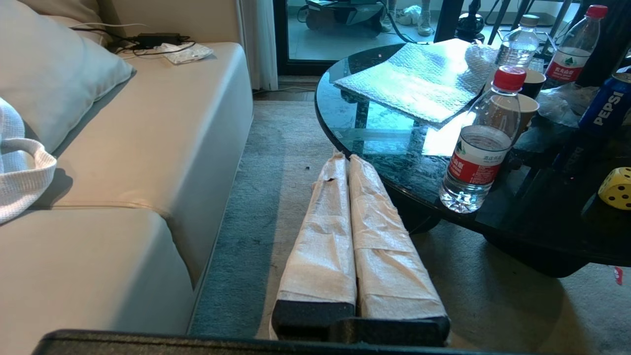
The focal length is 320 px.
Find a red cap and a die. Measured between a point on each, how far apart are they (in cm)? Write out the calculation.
Red cap: pixel (509, 78), depth ≈ 36.8 cm
Die: pixel (614, 191), depth ≈ 49.1 cm
Difference across the image ≈ 27.3 cm
Depth difference = 49.1 - 36.8 = 12.3 cm
Straight-line distance = sqrt(difference across the image^2 + depth difference^2) = sqrt(27.3^2 + 12.3^2) = 29.9 cm
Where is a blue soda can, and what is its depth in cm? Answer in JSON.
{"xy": [603, 116], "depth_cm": 63.8}
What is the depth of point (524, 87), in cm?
63.6
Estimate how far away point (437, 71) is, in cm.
90.7
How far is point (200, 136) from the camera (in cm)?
67.4
